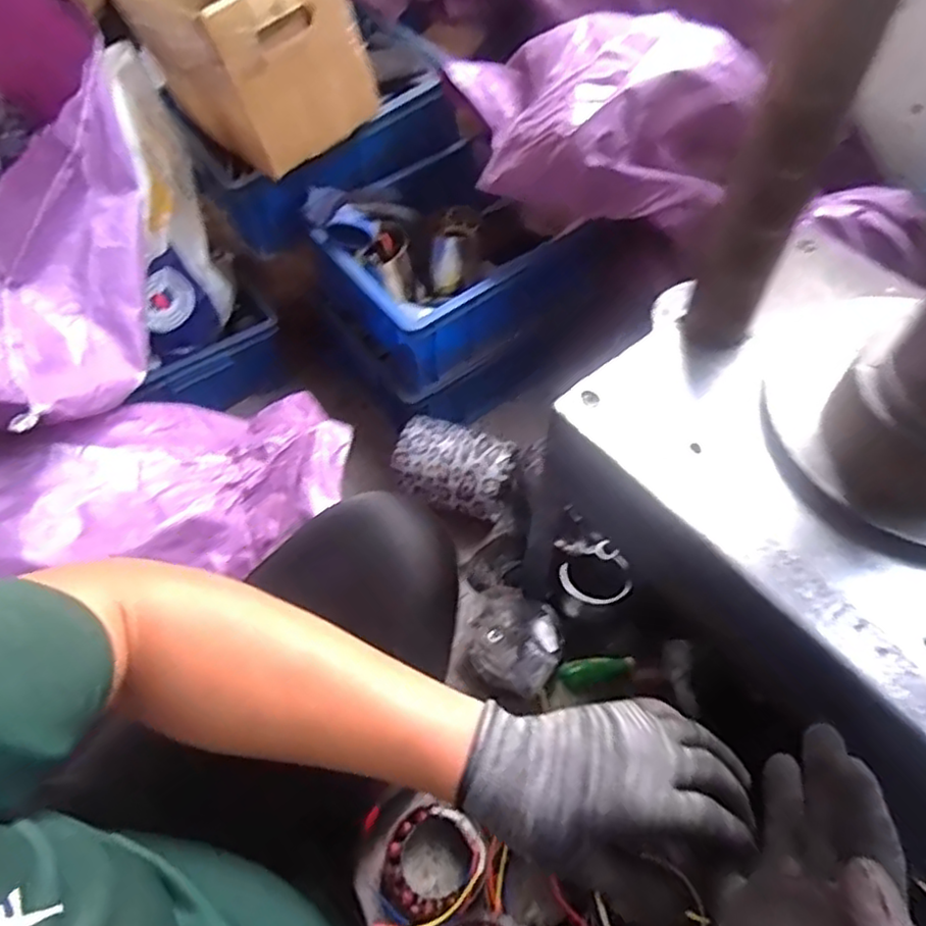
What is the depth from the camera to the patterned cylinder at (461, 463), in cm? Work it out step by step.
Edges: (393, 449), (511, 487)
Physical size across the view ≈ 18.6 cm
Size in pixels = √((511 − 393)² + (487 − 449)²) = 124 px
Focal length ≈ 690 px
Depth = focal length × physical size / size in pixels = 690 × 18.6 / 124 = 103.5 cm
